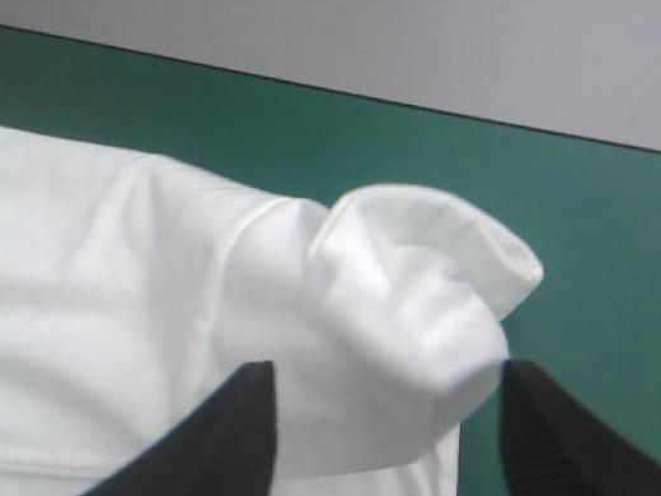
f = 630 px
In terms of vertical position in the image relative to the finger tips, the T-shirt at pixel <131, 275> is further up.
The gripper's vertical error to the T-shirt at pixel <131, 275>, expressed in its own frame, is 47 millimeters down.
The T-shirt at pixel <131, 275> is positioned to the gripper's left.
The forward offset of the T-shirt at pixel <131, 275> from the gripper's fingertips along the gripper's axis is 168 millimeters.
